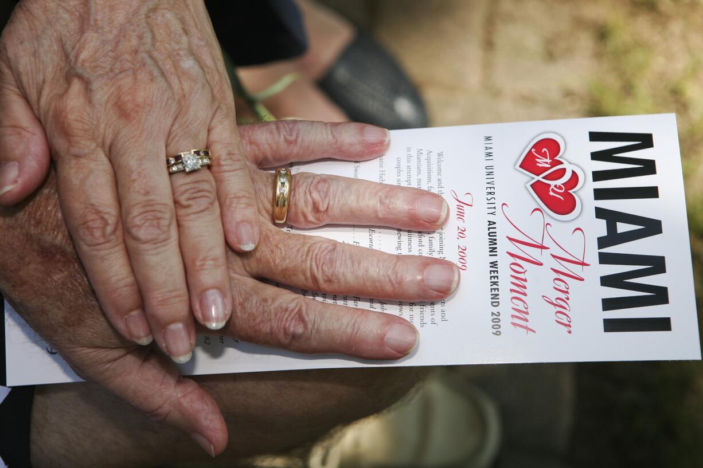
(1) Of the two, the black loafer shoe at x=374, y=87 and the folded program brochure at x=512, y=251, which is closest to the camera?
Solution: folded program brochure
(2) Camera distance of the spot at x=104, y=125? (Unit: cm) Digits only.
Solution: 32.5
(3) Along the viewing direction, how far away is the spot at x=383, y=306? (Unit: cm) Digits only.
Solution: 34.5
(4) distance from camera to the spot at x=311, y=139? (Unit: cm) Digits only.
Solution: 35.7
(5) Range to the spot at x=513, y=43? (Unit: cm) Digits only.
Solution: 61.6
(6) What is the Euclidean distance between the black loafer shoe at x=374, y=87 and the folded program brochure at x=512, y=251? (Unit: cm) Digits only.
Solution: 26.8
